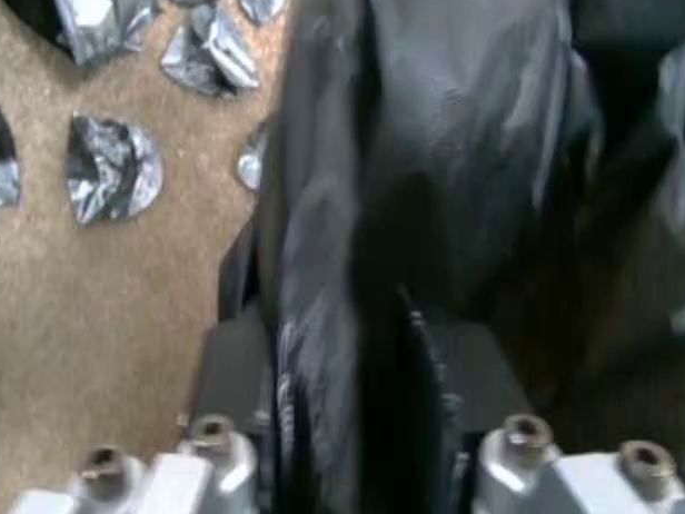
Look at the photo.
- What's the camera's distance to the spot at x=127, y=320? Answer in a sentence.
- The spot at x=127, y=320 has a depth from the camera of 34 centimetres.
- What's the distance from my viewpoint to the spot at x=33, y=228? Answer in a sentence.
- The spot at x=33, y=228 appears at a camera distance of 33 centimetres.
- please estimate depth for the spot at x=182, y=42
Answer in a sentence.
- The depth of the spot at x=182, y=42 is 42 centimetres.
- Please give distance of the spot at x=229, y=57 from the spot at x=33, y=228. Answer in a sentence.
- The actual distance between the spot at x=229, y=57 and the spot at x=33, y=228 is close to 18 centimetres.
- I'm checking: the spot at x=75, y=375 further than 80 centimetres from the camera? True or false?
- false
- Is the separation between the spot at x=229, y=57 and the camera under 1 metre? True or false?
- true
